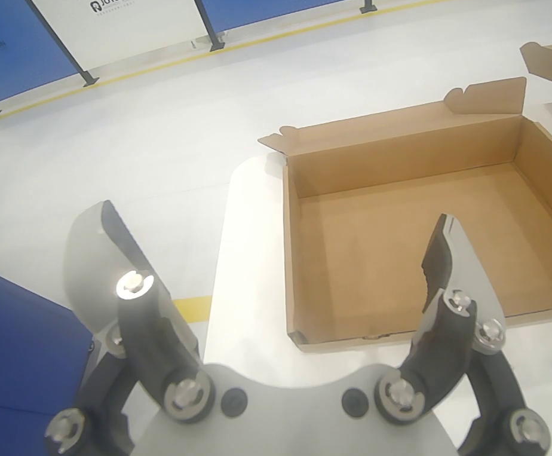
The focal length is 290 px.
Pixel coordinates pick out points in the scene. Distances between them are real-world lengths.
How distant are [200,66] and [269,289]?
2842 millimetres

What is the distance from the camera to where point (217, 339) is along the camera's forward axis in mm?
336

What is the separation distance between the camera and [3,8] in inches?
95.55

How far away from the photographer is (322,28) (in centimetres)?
244.7

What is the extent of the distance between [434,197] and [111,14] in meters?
3.404

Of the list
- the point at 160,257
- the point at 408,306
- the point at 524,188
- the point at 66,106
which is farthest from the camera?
the point at 66,106

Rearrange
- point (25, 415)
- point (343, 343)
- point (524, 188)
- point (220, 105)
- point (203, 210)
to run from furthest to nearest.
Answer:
point (220, 105) → point (203, 210) → point (25, 415) → point (524, 188) → point (343, 343)

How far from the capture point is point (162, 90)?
2.499m

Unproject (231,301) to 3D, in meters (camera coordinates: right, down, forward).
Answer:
(-0.053, 0.089, 0.358)

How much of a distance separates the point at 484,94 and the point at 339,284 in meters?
0.378

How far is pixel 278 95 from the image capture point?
1.966 metres

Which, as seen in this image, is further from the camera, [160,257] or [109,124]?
[109,124]

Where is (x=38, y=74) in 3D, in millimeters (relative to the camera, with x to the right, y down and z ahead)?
(-2601, -1659, 3015)

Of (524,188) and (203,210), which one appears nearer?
(524,188)

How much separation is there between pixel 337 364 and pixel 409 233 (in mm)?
172

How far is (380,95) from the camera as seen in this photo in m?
1.676

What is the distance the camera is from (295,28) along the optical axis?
2603mm

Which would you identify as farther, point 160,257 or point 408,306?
point 160,257

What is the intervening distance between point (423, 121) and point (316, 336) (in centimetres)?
42.4

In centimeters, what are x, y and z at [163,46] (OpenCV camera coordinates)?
(-116.7, -185.4, 282.7)

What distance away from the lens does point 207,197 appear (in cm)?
157.0

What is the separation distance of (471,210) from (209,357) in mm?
354

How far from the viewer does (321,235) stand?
37.1cm
